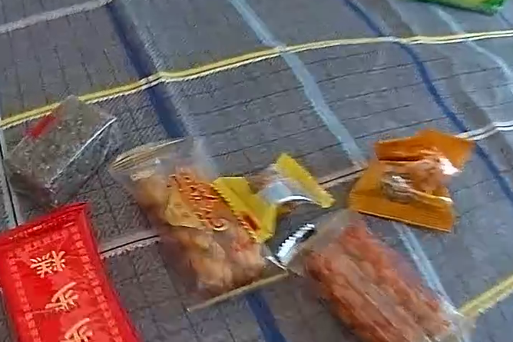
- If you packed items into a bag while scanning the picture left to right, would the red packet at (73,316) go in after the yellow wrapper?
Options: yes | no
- no
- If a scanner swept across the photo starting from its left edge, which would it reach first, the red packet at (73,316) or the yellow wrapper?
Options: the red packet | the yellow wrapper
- the red packet
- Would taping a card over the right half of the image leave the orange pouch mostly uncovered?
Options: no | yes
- no
